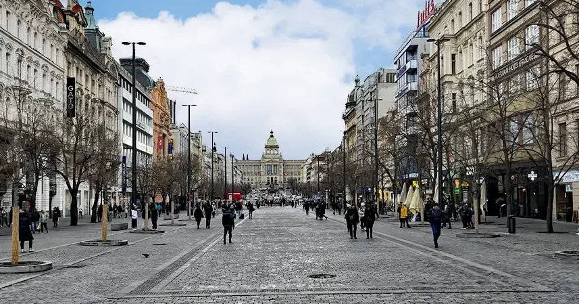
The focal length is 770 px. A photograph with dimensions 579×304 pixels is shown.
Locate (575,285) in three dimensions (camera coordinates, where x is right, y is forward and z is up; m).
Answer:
(5.27, 14.19, -2.45)

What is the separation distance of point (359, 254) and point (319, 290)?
8.79 m

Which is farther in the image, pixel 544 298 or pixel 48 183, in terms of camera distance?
pixel 48 183

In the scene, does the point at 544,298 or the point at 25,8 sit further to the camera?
the point at 25,8

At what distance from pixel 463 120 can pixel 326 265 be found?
28.7 metres

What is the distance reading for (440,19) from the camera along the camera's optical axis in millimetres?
73127

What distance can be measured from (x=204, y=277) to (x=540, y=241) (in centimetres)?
1624

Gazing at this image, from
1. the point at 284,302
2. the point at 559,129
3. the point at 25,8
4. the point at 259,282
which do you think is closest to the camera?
the point at 284,302

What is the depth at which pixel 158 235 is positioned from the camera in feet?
118

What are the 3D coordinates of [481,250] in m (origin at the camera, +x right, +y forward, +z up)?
(6.01, 24.08, -3.07)

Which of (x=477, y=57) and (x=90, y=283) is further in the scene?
(x=477, y=57)

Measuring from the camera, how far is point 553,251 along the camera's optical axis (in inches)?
901

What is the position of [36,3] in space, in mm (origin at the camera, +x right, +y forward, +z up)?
(-19385, 58390, 11372)

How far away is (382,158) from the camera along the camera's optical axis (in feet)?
233

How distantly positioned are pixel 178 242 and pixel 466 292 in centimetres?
1829

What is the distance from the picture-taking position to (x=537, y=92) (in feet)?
142

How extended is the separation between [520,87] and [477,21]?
19.0m

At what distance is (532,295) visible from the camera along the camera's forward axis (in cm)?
1280

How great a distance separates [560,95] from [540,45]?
9.88 m

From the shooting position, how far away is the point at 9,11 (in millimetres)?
52894

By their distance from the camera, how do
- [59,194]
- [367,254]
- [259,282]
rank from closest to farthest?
[259,282], [367,254], [59,194]

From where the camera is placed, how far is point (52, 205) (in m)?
67.4

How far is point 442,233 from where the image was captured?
1371 inches
